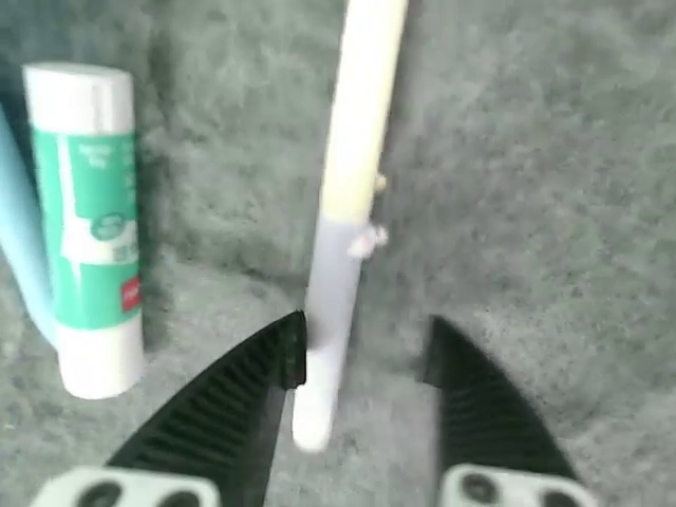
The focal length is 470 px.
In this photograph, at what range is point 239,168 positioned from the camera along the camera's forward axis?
118mm

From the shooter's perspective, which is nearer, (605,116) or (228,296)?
(605,116)

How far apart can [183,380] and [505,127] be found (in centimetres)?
11.4

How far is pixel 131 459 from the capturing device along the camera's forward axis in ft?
0.26

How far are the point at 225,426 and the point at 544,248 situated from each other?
0.286 feet

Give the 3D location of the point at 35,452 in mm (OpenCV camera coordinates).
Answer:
(-104, 66, 158)

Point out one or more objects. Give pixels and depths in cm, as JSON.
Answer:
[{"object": "white pen", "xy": [353, 160], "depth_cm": 11.1}, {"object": "glue stick", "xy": [90, 211], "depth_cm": 10.9}]

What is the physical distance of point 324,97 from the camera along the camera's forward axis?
0.11 m

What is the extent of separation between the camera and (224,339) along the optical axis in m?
0.14

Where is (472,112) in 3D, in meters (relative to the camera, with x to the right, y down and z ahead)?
(0.029, -0.033, 0.111)

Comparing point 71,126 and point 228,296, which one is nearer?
point 71,126

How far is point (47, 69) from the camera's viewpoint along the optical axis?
10.1cm

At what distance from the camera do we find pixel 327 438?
5.88 inches

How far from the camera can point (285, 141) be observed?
0.12 metres

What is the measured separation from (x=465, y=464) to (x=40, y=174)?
0.350 ft

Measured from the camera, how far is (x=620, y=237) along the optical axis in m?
0.12

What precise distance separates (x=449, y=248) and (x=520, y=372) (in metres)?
0.04

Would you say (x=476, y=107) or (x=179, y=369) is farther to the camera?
(x=179, y=369)
